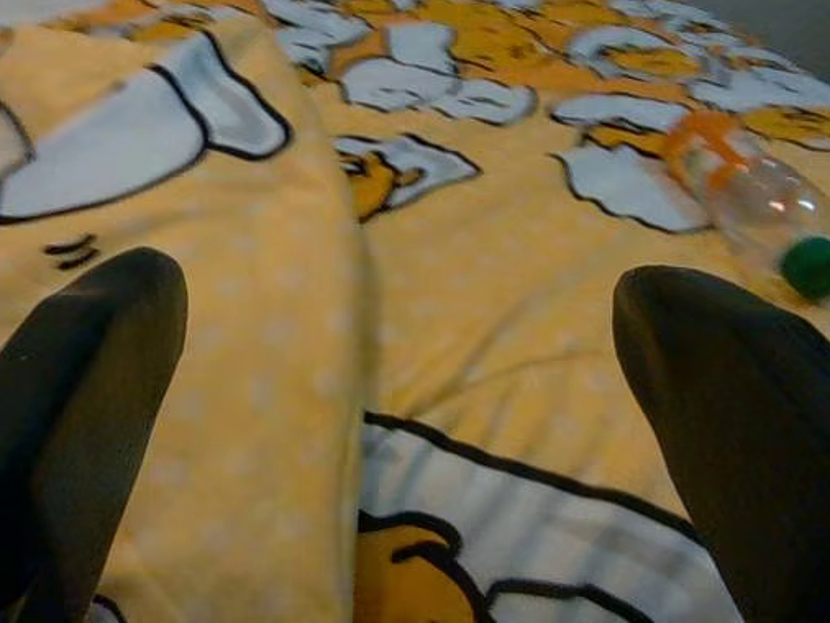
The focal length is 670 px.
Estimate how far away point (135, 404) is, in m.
0.08
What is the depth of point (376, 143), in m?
0.46
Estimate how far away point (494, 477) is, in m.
0.27
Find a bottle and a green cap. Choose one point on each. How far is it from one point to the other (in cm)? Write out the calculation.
Bottle: at (773, 217), depth ≈ 37.6 cm
Green cap: at (814, 263), depth ≈ 34.2 cm
Offset in the image plane ≈ 2.4 cm
Depth offset = 37.6 − 34.2 = 3.4 cm
Distance = √(offset in the image plane² + depth offset²) = √(2.4² + 3.4²) = 4.2 cm
